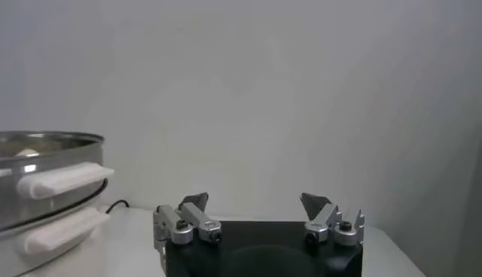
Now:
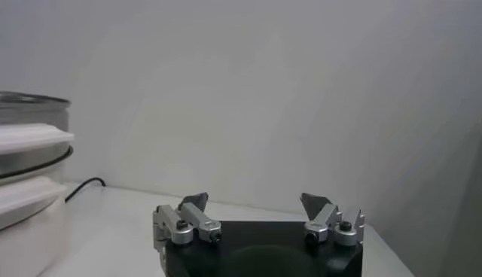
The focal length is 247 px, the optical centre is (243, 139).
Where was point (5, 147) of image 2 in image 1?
[68, 188]
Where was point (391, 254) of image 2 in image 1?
[402, 257]
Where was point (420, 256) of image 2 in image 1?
[432, 257]
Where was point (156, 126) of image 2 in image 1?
[173, 149]
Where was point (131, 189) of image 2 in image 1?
[153, 208]
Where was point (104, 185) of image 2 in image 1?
[128, 206]
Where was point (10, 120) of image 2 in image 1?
[65, 163]
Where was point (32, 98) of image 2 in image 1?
[71, 136]
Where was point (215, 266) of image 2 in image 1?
on the gripper
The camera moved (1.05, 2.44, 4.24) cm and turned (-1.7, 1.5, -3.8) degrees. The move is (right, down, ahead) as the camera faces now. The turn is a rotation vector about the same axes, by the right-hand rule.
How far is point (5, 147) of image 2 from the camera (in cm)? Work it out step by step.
In image 1: (68, 188)
Lens distortion: small
Corrected for the turn = (68, 188) rotated by (1.7, -1.5, 3.8) degrees = (56, 169)
Parallax in x = 56 - 5 = 51 px
Pixels from centre = 56 - 243 = -187 px
Depth = (focal length * move right - pixels from centre * move ahead) / parallax = (247 * 1.05 - (-187) * 4.24) / 51 = (259.35 - (-792.88)) / 51 = 1052.23 / 51 = 20.6 cm
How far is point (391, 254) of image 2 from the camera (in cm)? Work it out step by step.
In image 1: (402, 257)
Lens distortion: small
Corrected for the turn = (402, 257) rotated by (1.7, -1.5, 3.8) degrees = (383, 256)
Parallax in x = 383 - 391 = -8 px, too small to triangulate
Depth: about 44.9 cm
